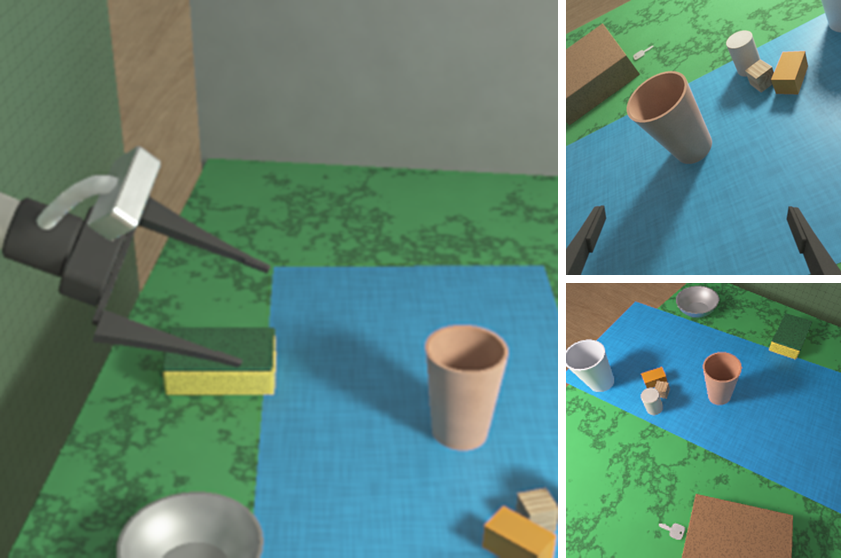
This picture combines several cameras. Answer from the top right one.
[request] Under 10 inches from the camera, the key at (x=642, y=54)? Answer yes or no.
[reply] No.
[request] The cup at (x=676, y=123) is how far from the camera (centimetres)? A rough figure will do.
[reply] About 32 centimetres.
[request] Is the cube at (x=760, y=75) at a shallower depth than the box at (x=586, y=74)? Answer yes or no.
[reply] Yes.
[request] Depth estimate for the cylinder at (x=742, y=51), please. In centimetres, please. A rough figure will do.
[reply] About 41 centimetres.
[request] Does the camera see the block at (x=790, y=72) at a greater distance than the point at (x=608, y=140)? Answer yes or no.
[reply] No.
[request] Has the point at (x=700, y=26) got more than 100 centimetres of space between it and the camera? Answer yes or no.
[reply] No.
